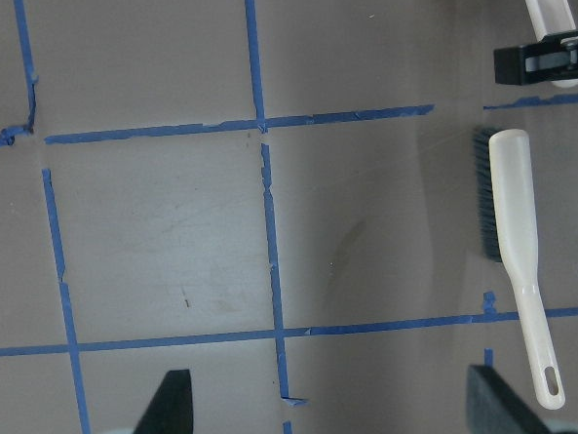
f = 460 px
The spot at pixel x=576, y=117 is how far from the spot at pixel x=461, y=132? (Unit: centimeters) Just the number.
12.2
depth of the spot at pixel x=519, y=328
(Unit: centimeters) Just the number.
52.5
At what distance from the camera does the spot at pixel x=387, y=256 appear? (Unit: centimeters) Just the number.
51.3
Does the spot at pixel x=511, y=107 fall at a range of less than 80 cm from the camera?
Yep.
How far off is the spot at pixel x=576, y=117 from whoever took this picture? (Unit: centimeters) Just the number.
47.7
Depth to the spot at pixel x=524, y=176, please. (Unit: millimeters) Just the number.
439
